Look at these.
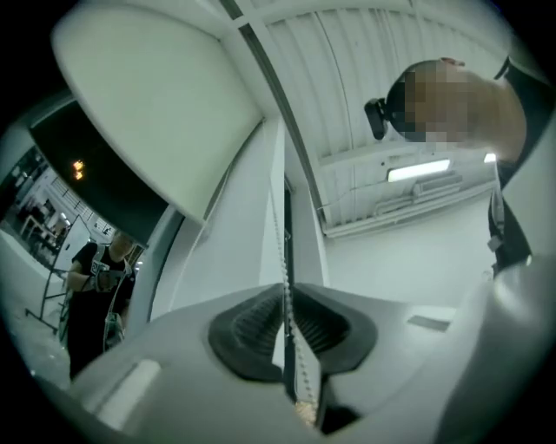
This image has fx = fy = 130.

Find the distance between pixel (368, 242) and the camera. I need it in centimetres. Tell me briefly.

I'd estimate 213.2 cm.

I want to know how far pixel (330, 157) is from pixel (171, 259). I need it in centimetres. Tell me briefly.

166.9 cm or so.

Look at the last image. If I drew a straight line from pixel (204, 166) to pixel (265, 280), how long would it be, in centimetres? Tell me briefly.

I get 31.2 cm.

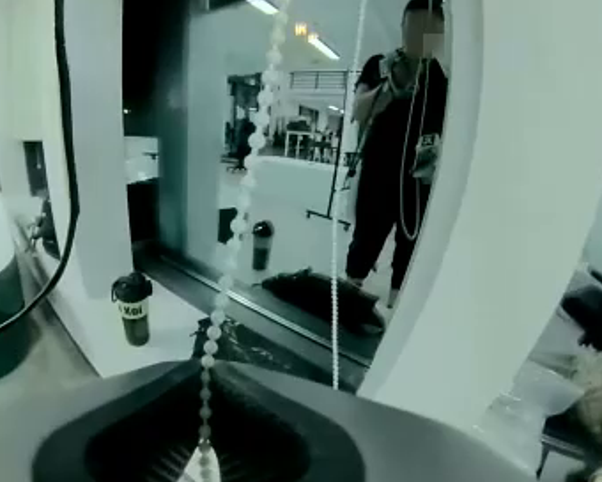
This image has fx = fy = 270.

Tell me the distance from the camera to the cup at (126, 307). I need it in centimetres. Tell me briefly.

Roughly 49.2 cm from the viewpoint.

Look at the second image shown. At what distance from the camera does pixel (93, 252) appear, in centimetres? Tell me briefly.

Depth: 61.7 cm.

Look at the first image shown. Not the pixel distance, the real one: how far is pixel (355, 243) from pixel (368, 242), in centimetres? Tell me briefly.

Approximately 24.3 cm.

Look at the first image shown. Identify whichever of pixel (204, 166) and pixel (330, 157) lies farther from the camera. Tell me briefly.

Pixel (330, 157) lies farther out.

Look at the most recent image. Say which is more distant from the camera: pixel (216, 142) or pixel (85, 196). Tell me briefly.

I'd go with pixel (216, 142).

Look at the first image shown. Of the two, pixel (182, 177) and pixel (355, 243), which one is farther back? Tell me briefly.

Pixel (355, 243) is farther.

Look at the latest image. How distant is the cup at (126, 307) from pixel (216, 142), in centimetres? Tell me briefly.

Just about 70.3 cm.

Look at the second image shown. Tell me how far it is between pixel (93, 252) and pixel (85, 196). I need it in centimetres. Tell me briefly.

I get 17.7 cm.

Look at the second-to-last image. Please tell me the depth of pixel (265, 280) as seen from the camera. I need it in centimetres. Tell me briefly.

Depth: 18.6 cm.

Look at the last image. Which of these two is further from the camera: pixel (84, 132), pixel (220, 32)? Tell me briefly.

I'd go with pixel (220, 32).

